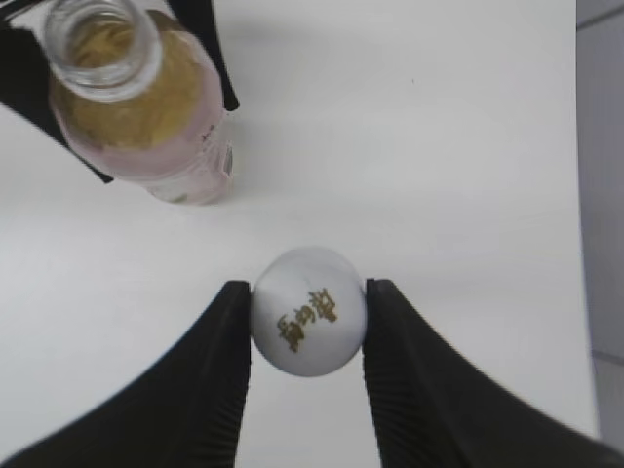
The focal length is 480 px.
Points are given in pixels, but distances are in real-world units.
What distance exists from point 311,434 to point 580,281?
10.64 inches

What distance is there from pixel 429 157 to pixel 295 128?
117mm

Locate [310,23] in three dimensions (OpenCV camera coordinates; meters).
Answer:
(-0.003, -0.158, 0.394)

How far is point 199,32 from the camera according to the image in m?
0.237

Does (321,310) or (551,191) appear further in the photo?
(551,191)

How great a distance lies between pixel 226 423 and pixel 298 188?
303 millimetres

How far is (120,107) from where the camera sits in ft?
0.582

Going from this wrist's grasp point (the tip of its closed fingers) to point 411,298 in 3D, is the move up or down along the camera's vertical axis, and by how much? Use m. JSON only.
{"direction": "down", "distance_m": 0.043}

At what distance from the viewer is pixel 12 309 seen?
0.337 meters

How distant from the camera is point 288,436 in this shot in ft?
1.207

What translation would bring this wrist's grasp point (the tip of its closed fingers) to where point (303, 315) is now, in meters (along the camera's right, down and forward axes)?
(-0.002, 0.000, 0.000)

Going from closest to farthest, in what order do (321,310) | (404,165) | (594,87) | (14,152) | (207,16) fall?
(321,310), (207,16), (14,152), (404,165), (594,87)

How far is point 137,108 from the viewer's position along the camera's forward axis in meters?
0.179

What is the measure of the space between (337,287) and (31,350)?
12.07 inches

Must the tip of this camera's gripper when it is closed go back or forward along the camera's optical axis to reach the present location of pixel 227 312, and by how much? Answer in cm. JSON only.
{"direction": "back", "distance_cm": 2.2}

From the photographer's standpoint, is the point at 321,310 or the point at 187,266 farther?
the point at 187,266

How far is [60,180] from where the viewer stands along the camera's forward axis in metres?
0.348

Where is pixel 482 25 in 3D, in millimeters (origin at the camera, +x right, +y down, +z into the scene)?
(149, -169, 429)

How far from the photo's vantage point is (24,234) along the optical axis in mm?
341

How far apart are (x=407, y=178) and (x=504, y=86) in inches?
5.00

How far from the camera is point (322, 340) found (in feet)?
0.395

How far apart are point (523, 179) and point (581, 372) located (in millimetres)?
176

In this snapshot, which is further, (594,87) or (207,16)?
(594,87)

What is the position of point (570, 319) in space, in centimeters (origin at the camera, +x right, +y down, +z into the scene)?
(22.6, 9.1, 42.5)

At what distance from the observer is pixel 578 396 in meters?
0.420

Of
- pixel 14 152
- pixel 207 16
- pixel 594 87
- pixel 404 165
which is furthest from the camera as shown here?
pixel 594 87

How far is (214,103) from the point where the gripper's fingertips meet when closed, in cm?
11.8
